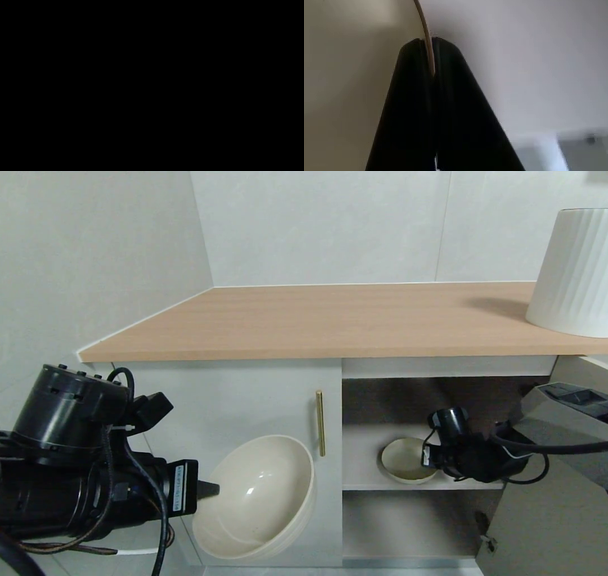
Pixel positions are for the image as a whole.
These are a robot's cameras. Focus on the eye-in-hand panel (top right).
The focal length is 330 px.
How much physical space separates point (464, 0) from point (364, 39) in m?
0.06

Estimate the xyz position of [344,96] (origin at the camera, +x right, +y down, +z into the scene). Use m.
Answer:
(-0.057, 0.006, 0.162)

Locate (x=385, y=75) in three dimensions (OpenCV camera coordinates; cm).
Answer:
(-3.4, -0.5, 15.7)

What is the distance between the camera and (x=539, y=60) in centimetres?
17.1

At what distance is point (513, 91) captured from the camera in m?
0.17

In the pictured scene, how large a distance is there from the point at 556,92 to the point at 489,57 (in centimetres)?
3.6

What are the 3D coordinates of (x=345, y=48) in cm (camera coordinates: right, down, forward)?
(-5.6, -1.9, 15.9)

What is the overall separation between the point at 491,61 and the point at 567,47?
38 mm

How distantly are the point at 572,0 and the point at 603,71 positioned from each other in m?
0.04

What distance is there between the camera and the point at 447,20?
0.563ft

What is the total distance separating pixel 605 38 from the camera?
17.5 centimetres

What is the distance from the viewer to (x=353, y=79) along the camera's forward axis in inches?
6.33

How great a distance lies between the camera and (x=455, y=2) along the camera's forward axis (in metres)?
0.17

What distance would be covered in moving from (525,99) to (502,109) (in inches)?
0.48

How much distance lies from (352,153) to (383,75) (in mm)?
42

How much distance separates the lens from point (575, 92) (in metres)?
0.17

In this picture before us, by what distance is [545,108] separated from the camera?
170mm

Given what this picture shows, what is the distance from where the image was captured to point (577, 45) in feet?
0.57
